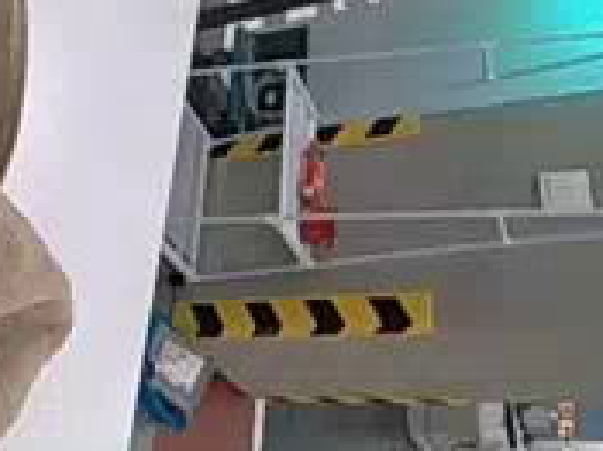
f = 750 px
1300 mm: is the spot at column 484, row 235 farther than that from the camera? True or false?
True
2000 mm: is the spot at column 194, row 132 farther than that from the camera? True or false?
True
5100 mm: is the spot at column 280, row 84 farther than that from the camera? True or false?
False
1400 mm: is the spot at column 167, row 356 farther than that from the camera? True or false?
True
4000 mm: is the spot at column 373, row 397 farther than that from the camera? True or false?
False
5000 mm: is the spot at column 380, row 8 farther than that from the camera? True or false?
False
